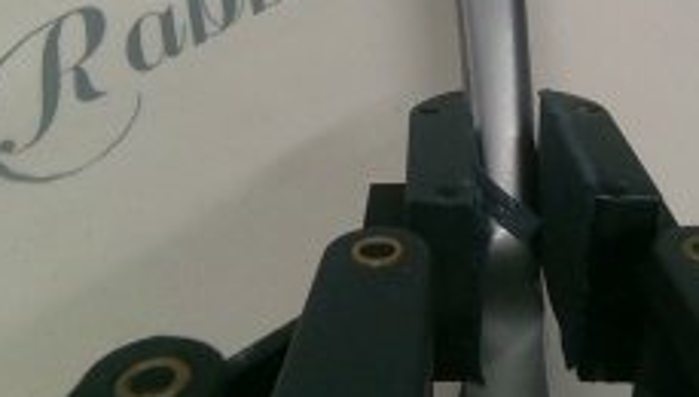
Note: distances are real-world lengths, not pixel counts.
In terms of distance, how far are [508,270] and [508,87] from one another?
1.13 inches

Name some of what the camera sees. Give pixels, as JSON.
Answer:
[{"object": "metal utensil", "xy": [483, 4]}]

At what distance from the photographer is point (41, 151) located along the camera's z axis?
0.414ft

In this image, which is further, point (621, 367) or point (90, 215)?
point (90, 215)

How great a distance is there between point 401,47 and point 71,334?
0.258 feet

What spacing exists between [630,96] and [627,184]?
70 millimetres

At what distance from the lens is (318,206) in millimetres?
123

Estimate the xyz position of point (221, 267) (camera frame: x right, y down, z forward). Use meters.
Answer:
(-0.021, 0.011, 0.119)

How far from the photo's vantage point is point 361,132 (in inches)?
5.05

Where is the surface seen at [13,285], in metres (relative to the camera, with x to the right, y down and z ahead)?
(-0.054, 0.014, 0.117)

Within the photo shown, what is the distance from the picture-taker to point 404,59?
0.134 metres

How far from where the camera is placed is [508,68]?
0.331 feet

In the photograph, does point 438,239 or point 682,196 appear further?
point 682,196

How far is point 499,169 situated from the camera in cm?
10.1

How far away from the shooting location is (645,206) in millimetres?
69

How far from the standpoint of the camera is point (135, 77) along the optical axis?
0.432 ft

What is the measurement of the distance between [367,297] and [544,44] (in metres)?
0.092
